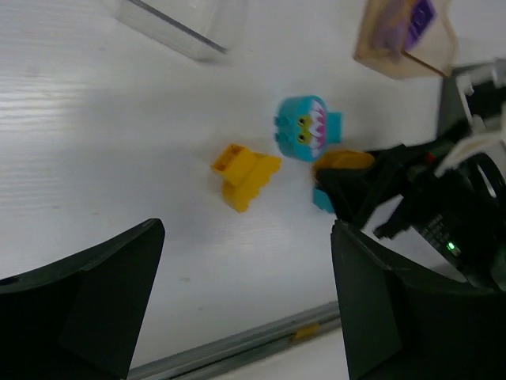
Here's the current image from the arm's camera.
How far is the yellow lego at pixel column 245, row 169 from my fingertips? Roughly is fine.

~13 centimetres.

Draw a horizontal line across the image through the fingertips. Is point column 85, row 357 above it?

No.

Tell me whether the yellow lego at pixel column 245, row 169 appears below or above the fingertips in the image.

Above.

